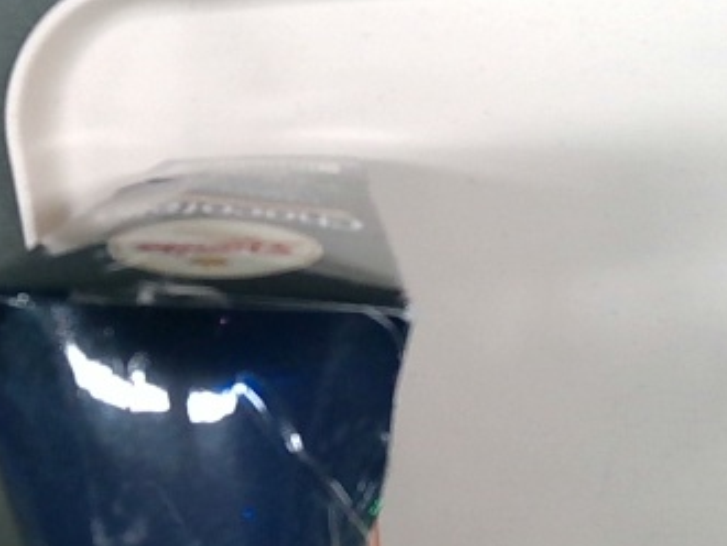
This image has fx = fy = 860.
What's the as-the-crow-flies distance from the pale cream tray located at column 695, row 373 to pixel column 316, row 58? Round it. 13 centimetres.
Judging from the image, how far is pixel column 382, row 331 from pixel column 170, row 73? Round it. 14 centimetres.
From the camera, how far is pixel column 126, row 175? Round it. 20 centimetres.
